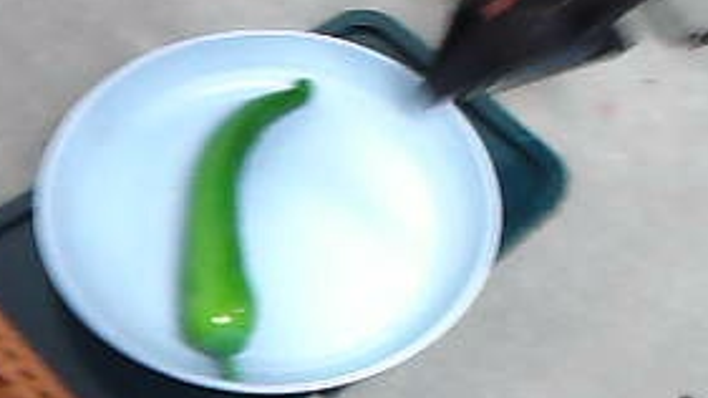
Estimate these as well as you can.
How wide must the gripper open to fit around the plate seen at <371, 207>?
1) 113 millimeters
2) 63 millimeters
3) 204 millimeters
3
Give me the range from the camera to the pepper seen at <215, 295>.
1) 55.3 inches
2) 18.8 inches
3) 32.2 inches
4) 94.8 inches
2
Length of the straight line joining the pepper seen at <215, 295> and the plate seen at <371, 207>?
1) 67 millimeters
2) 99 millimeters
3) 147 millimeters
2
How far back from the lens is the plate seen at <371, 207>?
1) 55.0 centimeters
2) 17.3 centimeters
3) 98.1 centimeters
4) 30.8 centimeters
1
